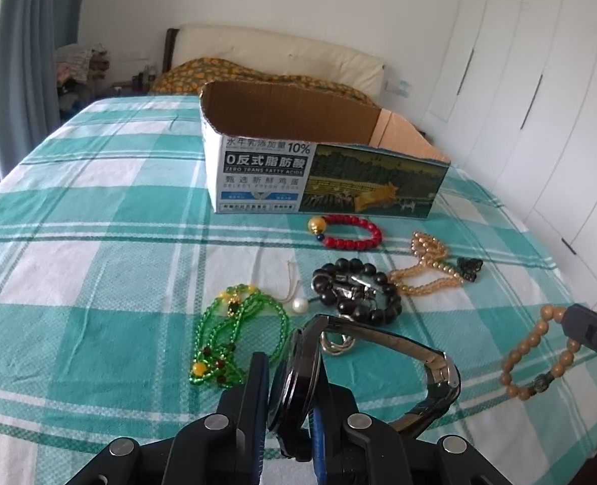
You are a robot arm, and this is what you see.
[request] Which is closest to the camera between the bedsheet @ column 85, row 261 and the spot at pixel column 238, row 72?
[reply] bedsheet @ column 85, row 261
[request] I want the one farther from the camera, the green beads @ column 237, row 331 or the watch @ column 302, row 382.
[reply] green beads
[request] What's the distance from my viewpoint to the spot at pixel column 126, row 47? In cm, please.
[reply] 184.4
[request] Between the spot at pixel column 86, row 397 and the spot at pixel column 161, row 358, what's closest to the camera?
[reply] spot at pixel column 86, row 397
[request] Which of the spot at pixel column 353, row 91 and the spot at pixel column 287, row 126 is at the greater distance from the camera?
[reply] spot at pixel column 353, row 91
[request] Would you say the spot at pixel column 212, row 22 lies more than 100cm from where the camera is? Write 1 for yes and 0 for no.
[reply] 1
